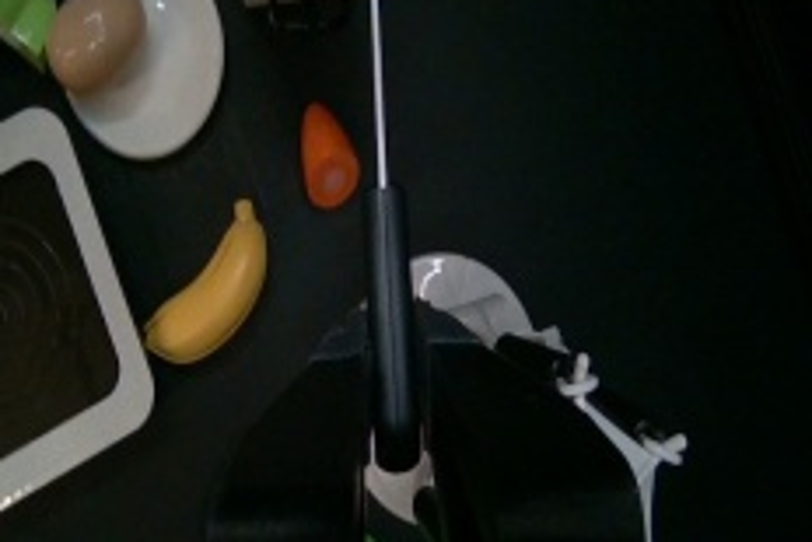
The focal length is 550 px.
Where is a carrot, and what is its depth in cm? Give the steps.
Pixel: (334, 159)
Endpoints: (302, 155), (355, 155)
Apparent size = 355 − 302 = 53 px
Actual size ≈ 3.2 cm
Depth = focal length × actual size / apparent size = 550 × 3.2 / 53 = 33.2 cm
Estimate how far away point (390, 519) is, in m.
0.367
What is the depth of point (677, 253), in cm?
39.4
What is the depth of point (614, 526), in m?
0.071
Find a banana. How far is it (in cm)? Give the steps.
Pixel: (208, 288)
Endpoints: (196, 273), (249, 312)
Apparent size = √((249 − 196)² + (312 − 273)²) = 66 px
Actual size ≈ 3.7 cm
Depth = focal length × actual size / apparent size = 550 × 3.7 / 66 = 30.8 cm
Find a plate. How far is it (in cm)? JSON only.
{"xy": [183, 61], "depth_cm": 33.9}
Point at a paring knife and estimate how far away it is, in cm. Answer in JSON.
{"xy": [383, 312], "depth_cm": 11.8}
